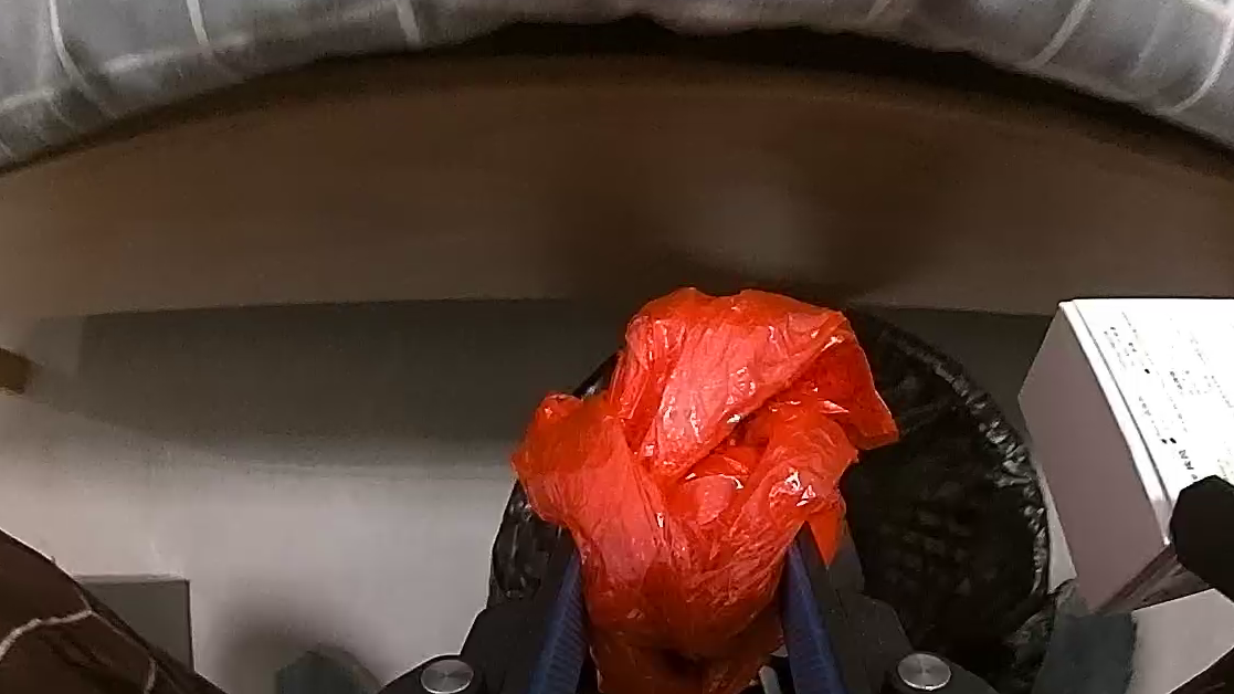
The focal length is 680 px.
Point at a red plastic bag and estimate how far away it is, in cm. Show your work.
Position in the image: (684, 479)
Edge pixels: (590, 646), (788, 299)
Size in the image = sqrt((788 - 590)**2 + (646 - 299)**2) = 400 px
True size ~ 7.4 cm
Depth = focal length * true size / size in the image = 680 * 7.4 / 400 = 12.6 cm
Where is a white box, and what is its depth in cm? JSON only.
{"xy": [1143, 398], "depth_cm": 12.6}
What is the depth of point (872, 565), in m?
0.458
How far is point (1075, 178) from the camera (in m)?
0.207
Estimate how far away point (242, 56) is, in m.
0.115
